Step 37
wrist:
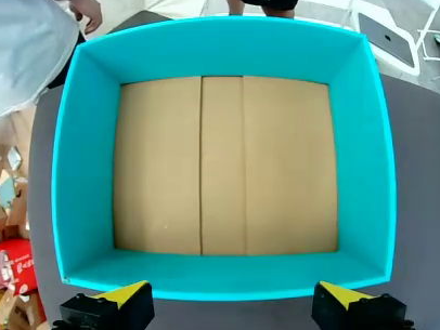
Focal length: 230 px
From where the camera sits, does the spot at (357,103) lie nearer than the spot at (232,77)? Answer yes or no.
Yes.
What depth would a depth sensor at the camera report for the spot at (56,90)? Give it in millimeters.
389
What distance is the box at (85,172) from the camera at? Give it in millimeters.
269
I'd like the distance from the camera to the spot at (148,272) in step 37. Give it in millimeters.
240
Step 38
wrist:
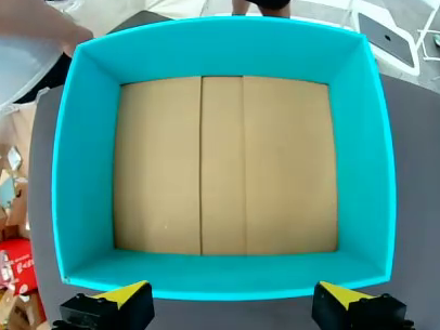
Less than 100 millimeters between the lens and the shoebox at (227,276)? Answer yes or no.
No.
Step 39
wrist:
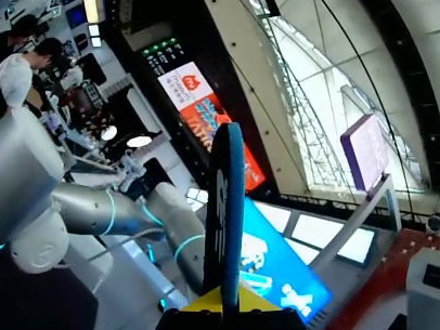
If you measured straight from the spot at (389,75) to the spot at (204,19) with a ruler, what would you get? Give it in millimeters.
4732
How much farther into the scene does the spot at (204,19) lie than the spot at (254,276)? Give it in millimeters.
3922
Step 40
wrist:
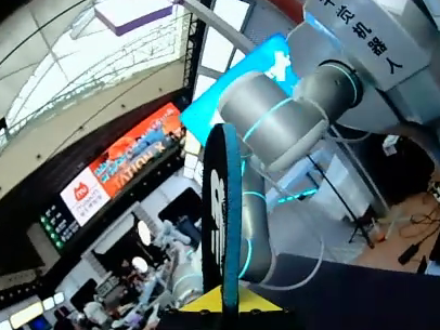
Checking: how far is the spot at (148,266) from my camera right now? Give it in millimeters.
5561
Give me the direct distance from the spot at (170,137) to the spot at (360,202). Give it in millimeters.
5653
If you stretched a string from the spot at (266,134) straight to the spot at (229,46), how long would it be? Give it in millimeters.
3191
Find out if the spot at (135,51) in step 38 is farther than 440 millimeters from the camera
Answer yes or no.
No.
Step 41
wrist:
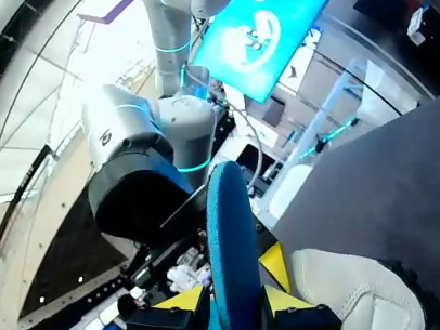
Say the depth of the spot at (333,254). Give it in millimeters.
101
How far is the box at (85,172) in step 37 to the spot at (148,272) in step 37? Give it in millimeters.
154
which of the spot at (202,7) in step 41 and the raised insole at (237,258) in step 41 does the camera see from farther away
spot at (202,7) in step 41
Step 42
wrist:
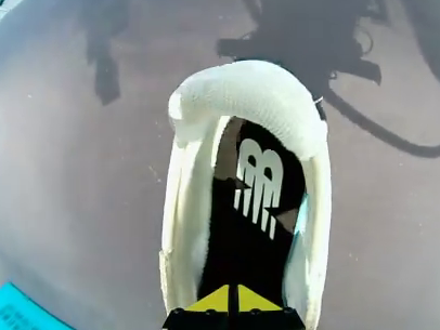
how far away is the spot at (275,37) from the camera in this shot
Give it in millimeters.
162
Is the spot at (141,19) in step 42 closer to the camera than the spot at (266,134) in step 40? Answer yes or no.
Yes.
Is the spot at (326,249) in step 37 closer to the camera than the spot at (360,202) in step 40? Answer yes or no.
Yes.
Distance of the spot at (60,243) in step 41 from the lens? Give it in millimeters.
5182
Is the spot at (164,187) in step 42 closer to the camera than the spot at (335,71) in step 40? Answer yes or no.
Yes.
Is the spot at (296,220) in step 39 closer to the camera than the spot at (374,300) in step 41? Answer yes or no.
No.
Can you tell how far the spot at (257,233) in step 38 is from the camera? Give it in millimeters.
318
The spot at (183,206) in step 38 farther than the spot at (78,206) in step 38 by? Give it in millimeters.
83
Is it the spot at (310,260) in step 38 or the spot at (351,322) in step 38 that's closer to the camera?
spot at (351,322) in step 38
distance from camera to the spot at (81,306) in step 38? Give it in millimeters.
61
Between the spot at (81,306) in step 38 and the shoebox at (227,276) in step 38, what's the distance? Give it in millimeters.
195
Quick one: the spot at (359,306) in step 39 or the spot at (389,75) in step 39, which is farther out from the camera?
spot at (389,75) in step 39
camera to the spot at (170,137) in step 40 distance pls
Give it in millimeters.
6614
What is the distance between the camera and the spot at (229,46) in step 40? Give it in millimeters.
3064
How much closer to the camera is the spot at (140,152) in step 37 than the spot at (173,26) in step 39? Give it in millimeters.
5921
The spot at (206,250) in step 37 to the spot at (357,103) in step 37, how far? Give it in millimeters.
297
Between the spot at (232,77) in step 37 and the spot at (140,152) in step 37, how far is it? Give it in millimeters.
188
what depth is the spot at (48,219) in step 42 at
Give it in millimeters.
242
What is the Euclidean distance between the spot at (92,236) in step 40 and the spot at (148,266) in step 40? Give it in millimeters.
2023
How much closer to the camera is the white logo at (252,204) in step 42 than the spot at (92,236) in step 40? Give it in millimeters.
5755
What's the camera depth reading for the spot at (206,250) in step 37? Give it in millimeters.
319
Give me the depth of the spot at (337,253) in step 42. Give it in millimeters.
168
